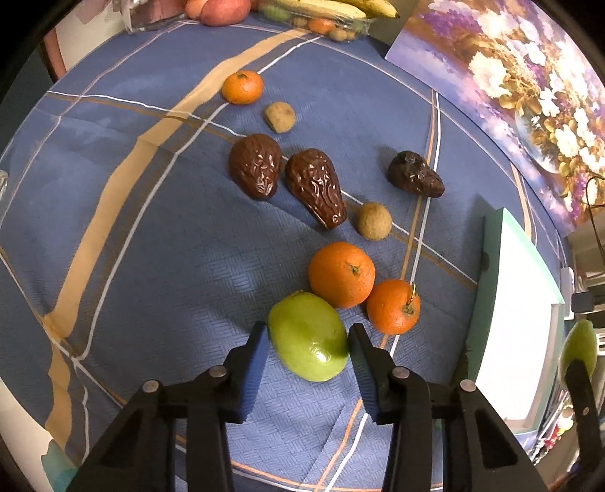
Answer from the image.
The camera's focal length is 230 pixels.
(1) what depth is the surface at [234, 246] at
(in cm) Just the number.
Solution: 13.9
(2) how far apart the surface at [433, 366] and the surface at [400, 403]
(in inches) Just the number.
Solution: 5.0
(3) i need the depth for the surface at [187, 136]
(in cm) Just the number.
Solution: 14.4
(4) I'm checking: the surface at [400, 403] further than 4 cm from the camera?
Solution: Yep.
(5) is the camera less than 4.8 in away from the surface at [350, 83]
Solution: Nope.
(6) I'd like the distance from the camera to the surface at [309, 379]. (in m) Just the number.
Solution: 0.114
